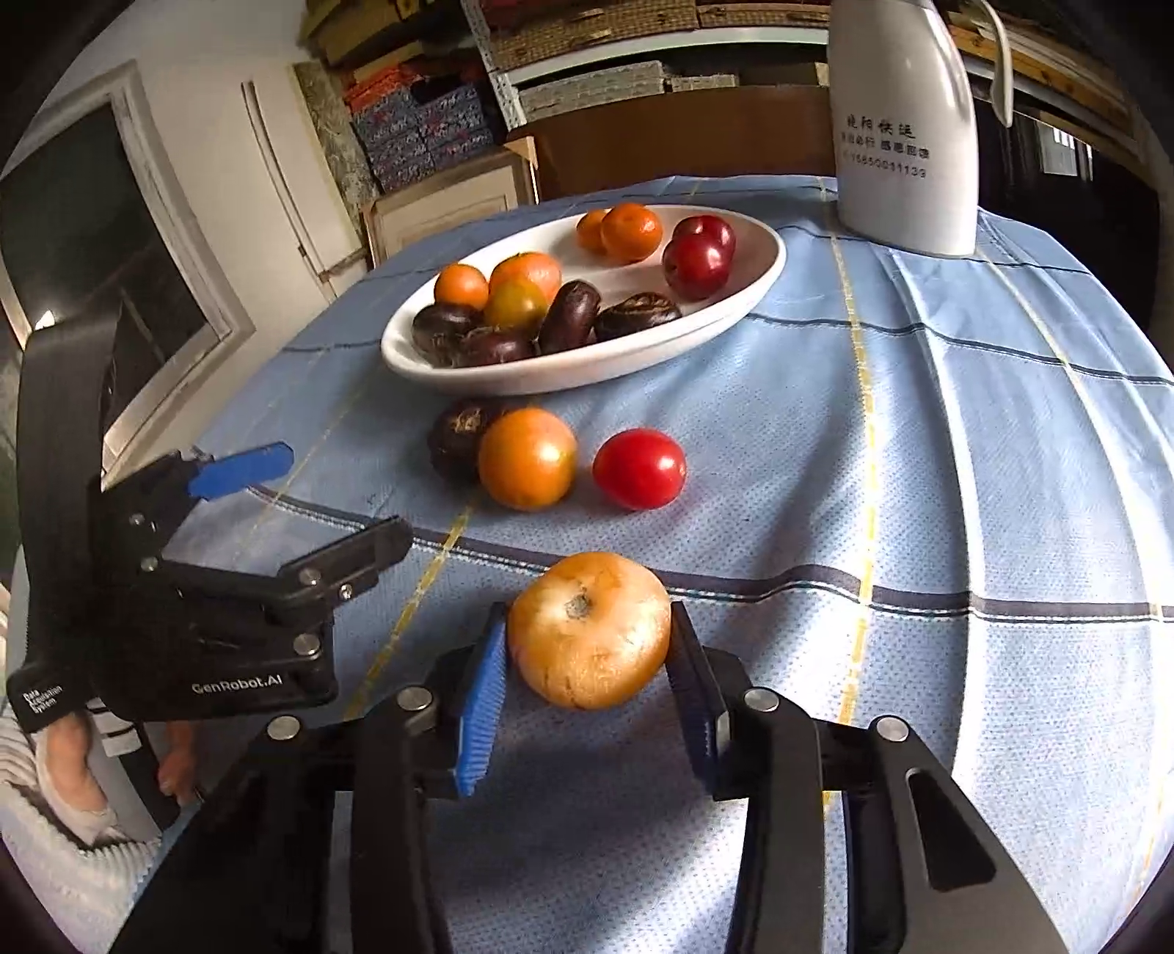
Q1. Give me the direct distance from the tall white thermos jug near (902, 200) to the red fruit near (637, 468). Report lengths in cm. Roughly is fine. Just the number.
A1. 34

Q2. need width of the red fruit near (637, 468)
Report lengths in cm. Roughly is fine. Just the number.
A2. 3

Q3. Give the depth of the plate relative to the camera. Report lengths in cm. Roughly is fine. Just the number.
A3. 17

